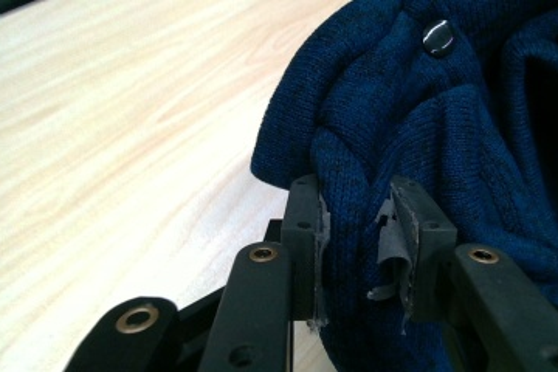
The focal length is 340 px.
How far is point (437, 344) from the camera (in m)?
0.098
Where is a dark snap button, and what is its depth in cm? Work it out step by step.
Pixel: (437, 37)
Endpoints: (422, 38), (453, 38)
Apparent size = 453 − 422 = 31 px
True size ≈ 1.1 cm
Distance = focal length × true size ÷ apparent size = 340 × 1.1 ÷ 31 = 12.1 cm
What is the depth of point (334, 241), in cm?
8.9
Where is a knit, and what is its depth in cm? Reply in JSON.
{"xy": [476, 140], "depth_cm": 10.6}
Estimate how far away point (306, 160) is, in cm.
11.2
